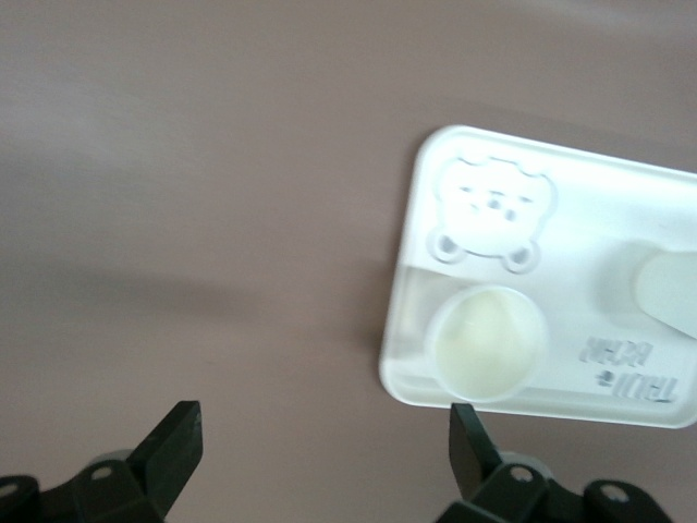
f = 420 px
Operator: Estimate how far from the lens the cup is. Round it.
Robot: 13 inches
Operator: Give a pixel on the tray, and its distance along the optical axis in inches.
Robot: (419, 234), 13 inches
